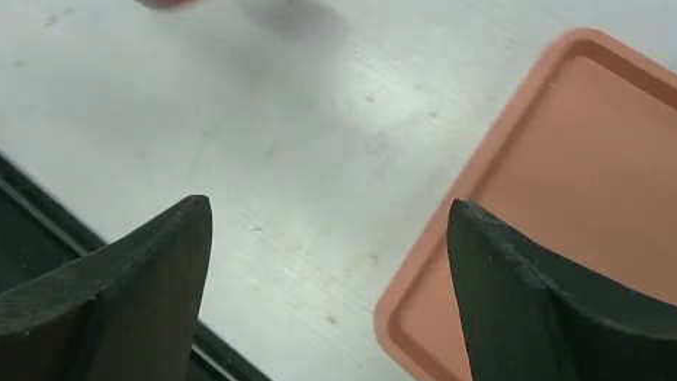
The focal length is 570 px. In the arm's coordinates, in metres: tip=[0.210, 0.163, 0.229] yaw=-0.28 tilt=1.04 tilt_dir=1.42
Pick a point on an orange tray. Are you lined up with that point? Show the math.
Orange tray: pixel (619, 165)
Spot straight below the gripper: (412, 221)
Error right in the picture ~ 0.124 m
Error up in the picture ~ 0.032 m
Picture right, in the arm's axes = (cos(yaw), sin(yaw)) = (cos(-0.28), sin(-0.28)) = (0.961, -0.276)
Picture up, in the arm's axes = (-sin(yaw), cos(yaw)) = (0.276, 0.961)
Move = error right * picture right + error up * picture up = 0.124 * (0.961, -0.276) + 0.032 * (0.276, 0.961) = (0.128, -0.003) m
Goal = tip + move = (0.210, 0.163) + (0.128, -0.003) = (0.338, 0.160) m
Distance to move = sqrt(0.128**2 + (-0.003)**2) = 0.128 m
Lined up (within 0.02 m)? 0.128 >= 0.02, so no
